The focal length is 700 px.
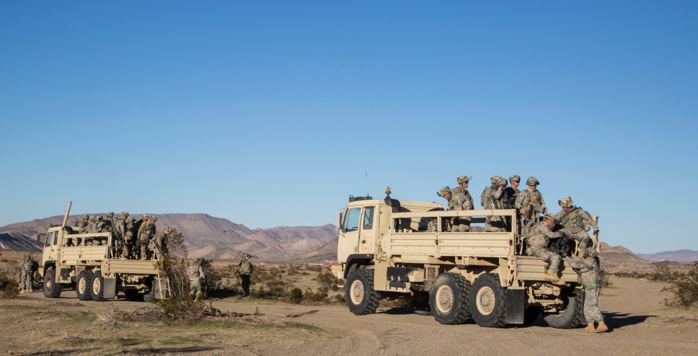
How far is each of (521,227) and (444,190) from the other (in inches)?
96.5

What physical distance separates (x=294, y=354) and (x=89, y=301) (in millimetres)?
13668

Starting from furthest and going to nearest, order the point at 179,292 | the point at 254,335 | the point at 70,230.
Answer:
the point at 70,230 → the point at 179,292 → the point at 254,335

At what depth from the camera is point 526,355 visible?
10.2 meters

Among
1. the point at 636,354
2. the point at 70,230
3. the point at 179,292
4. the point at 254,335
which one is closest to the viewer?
the point at 636,354

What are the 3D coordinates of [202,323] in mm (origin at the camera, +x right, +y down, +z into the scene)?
(-2840, 2834, 13656)

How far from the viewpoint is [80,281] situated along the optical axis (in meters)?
22.5

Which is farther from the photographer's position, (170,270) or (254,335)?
(170,270)

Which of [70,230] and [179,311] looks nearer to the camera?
[179,311]

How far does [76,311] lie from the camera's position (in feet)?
56.5

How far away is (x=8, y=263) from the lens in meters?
53.1

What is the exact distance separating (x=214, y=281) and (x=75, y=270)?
5.98 m

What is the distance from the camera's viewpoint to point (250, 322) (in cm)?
1421

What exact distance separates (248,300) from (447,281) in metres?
10.0

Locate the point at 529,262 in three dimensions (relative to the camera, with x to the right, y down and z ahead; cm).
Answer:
(336, 157, 1308)

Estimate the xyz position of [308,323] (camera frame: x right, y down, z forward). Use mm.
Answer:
(-861, 3075, 14820)

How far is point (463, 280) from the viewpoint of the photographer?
14195 millimetres

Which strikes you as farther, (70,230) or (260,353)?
(70,230)

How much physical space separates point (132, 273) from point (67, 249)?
4041 millimetres

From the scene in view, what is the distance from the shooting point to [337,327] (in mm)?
14227

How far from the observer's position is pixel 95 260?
72.0 ft

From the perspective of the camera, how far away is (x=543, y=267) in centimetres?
1322

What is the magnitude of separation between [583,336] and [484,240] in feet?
8.14
